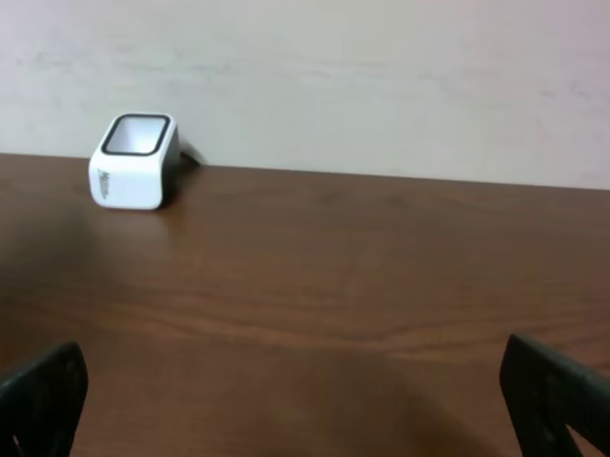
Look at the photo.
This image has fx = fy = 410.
[request] Forward gap along the gripper's axis between gripper tips and the small white barcode scanner?
[reply] 39.3 cm.
[request] lateral offset of the small white barcode scanner from the end effector's fingertips.
[reply] Left by 17.7 cm.
